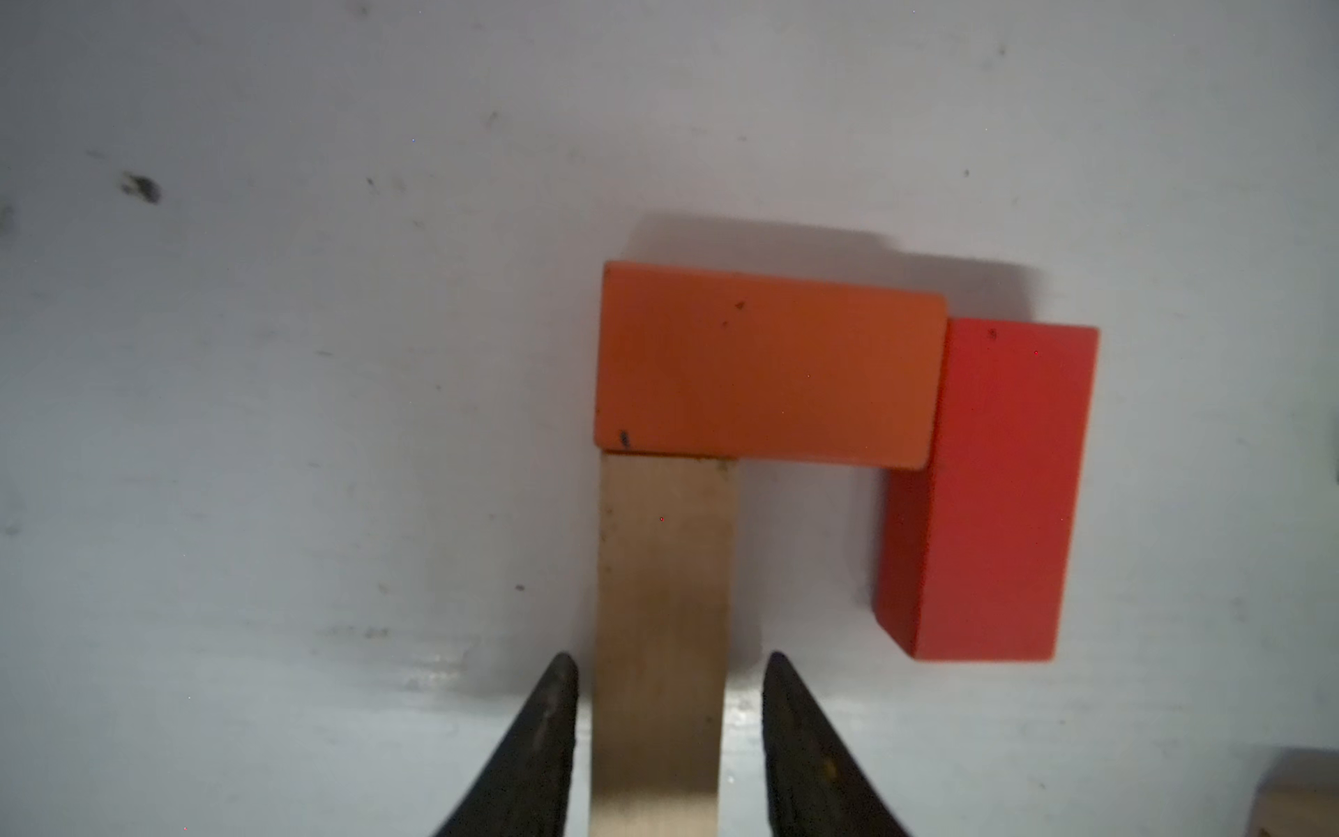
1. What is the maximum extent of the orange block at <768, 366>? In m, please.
The longest measurement of the orange block at <768, 366> is around 0.059 meters.
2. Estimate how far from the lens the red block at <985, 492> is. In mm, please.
The distance between the lens and the red block at <985, 492> is 85 millimeters.
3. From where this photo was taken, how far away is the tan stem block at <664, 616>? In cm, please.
Measured from the camera, the tan stem block at <664, 616> is 8.4 centimeters away.
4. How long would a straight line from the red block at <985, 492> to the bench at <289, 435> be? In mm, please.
The 3D distance between the red block at <985, 492> and the bench at <289, 435> comes to 130 millimeters.
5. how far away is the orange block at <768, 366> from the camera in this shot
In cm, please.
Looking through the camera, the orange block at <768, 366> is about 8.0 centimeters away.
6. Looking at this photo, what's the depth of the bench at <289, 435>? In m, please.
The range from the camera to the bench at <289, 435> is 0.089 meters.
